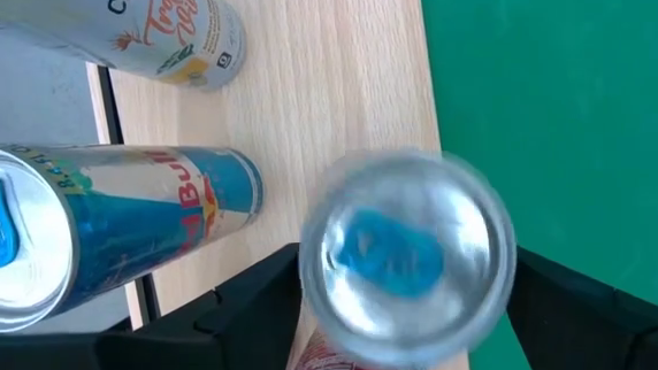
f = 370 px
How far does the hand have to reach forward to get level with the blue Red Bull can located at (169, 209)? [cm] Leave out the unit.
4
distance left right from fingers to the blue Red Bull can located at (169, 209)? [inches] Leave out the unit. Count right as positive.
-3
